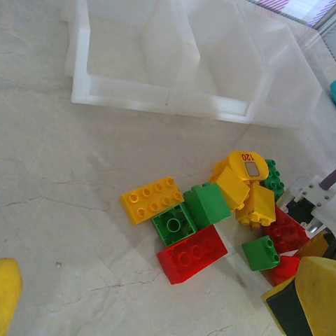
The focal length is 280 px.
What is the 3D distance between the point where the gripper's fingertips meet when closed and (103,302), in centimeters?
15.8

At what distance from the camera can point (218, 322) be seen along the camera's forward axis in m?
0.263

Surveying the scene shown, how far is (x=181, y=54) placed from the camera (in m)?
0.297

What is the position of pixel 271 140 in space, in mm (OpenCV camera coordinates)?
(162, -43, 439)

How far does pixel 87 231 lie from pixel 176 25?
9.50 inches

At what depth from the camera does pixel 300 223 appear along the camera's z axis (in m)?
0.250

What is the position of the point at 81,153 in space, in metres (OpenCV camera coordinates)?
(-0.087, -0.014, 0.271)

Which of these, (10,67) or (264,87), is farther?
(264,87)

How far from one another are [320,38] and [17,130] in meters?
0.838

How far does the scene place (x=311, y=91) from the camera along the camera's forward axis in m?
0.426

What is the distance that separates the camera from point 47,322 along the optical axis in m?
0.197

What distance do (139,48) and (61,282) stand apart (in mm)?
313

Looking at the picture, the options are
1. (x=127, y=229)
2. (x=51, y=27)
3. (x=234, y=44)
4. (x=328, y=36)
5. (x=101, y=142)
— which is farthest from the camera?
(x=328, y=36)

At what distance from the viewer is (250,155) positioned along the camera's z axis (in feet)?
1.139

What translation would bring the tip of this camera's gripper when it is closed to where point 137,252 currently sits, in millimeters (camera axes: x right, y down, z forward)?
(-25, 43, 162)

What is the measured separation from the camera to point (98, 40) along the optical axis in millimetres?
352

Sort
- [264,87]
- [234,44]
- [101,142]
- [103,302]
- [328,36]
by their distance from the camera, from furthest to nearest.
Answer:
[328,36] → [234,44] → [264,87] → [101,142] → [103,302]

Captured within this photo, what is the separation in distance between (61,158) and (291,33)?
425 mm

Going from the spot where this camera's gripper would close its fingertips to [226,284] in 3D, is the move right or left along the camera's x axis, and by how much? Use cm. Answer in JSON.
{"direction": "right", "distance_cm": 6.4}

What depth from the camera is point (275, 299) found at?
24.6 centimetres

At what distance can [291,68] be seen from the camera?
457mm

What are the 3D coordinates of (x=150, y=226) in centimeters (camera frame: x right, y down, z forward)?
(-1.7, 5.8, 27.3)

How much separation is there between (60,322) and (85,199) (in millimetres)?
101

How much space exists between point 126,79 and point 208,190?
17.5 centimetres

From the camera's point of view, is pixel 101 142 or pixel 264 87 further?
pixel 264 87

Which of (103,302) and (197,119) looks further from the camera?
(197,119)

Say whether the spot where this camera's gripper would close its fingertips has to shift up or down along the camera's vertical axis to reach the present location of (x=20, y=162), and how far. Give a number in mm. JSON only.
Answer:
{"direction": "up", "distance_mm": 40}
